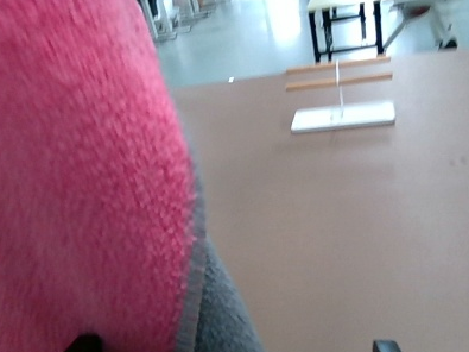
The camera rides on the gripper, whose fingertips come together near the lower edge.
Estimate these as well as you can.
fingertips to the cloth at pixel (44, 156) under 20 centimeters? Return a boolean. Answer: true
